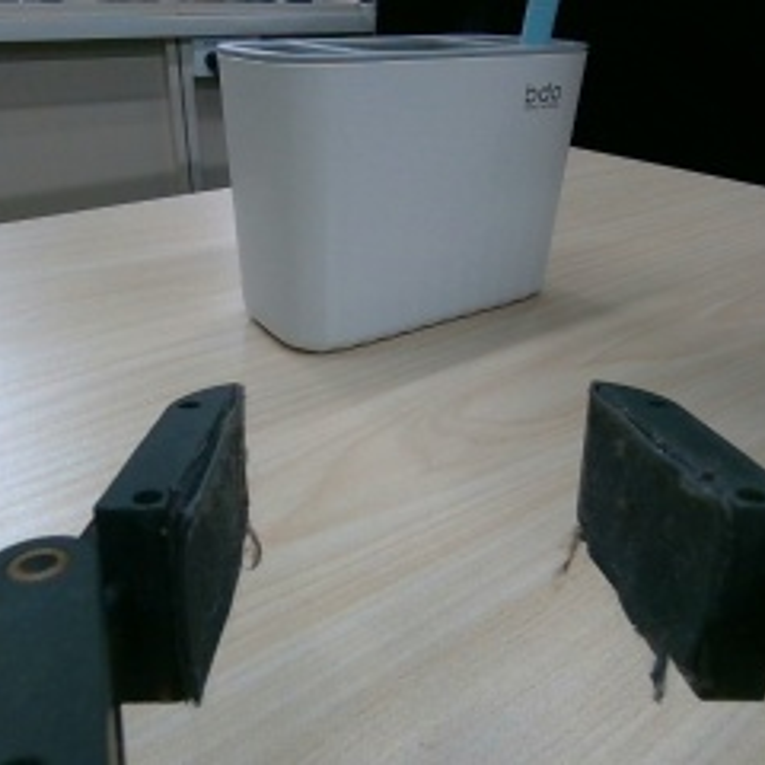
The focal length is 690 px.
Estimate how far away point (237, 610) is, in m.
0.166
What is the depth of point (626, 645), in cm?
15.9
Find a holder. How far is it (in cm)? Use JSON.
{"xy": [403, 176], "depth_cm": 25.7}
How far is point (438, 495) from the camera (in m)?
0.205
